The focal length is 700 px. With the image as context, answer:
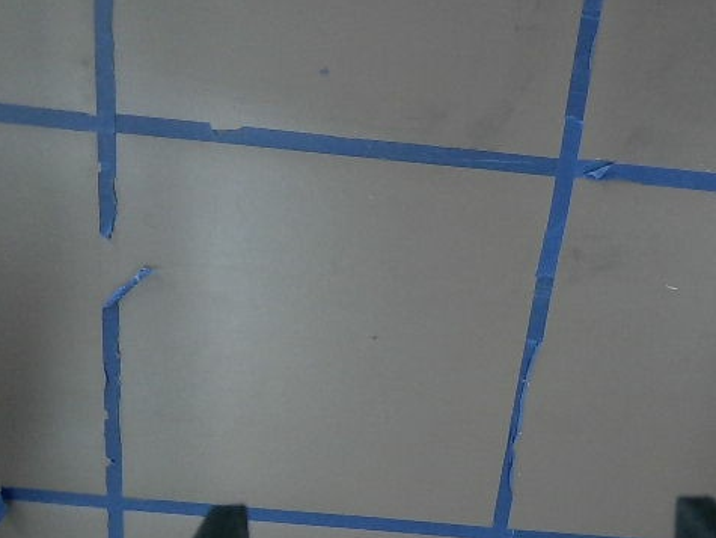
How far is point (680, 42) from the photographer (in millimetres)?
345

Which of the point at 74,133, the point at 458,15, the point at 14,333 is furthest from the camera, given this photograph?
the point at 14,333

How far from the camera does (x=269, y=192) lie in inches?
15.10

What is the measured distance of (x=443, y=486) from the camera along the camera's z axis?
1.442 ft

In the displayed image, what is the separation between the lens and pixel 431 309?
0.401 m

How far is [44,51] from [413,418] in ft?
0.935

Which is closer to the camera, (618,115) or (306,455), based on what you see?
(618,115)

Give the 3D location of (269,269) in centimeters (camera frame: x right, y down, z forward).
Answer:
(-5.0, 0.0, 39.8)

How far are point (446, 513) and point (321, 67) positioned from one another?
0.284 meters

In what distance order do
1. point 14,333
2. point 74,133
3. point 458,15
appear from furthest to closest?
point 14,333, point 74,133, point 458,15

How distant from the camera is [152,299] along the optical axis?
0.408 meters

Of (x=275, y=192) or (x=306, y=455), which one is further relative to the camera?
(x=306, y=455)

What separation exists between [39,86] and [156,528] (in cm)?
27.8

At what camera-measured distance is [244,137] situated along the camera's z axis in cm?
37.4

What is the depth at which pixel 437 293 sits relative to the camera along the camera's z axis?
39.7 cm

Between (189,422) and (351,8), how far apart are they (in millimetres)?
259

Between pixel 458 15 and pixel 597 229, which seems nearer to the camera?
pixel 458 15

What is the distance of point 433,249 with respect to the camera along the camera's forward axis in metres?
0.389

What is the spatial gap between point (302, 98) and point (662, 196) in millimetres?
201

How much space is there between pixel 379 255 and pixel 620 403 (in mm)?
173

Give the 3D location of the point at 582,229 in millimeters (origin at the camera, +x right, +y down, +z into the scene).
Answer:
(124, -22, 380)

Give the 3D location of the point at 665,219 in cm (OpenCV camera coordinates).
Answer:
(16.9, -2.7, 37.5)

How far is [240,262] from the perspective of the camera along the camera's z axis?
0.398 meters
